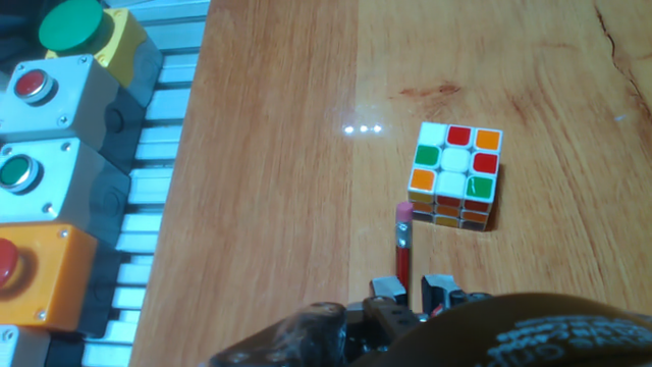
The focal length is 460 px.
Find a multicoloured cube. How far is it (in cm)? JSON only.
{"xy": [453, 177], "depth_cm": 30.8}
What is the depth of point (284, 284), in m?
0.355
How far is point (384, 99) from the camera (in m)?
0.413
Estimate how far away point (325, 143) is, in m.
0.404
